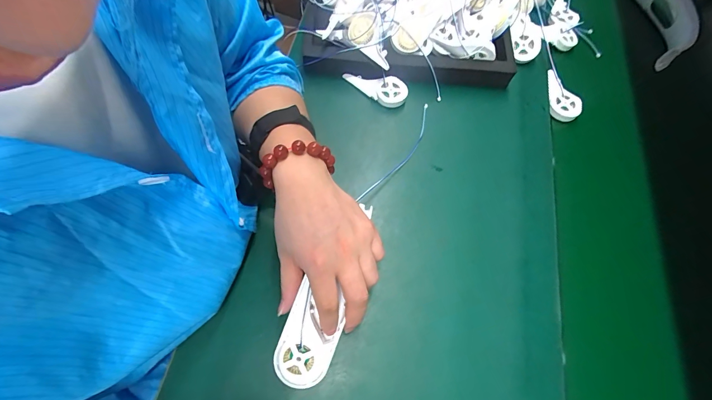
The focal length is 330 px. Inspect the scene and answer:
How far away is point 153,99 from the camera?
8.41 inches

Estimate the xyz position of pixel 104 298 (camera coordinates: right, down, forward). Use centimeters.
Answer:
(-18.3, 7.2, 24.2)

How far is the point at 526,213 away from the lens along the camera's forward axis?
0.40 meters

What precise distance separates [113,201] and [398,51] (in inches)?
14.95

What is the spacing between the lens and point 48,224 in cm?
19.0

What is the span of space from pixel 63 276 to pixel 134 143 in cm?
9.7

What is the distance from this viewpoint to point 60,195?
0.537ft

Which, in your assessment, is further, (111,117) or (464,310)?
(464,310)

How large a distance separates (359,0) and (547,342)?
19.02 inches

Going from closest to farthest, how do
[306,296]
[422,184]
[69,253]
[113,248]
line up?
1. [69,253]
2. [113,248]
3. [306,296]
4. [422,184]

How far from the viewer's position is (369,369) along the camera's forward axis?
1.097ft

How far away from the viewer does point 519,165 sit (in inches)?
16.95

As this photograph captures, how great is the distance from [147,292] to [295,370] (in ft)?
0.48

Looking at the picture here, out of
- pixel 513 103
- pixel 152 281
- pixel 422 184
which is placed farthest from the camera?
pixel 513 103

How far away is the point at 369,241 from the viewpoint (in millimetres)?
315

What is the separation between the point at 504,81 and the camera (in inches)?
18.32

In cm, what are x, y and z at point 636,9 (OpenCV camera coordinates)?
(50.6, -34.4, 59.8)

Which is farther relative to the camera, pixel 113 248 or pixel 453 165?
pixel 453 165

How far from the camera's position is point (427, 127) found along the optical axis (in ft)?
1.47

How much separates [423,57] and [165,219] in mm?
373

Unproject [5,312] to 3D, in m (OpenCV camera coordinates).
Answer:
(-0.194, 0.062, 0.184)

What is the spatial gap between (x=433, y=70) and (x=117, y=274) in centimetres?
42.1
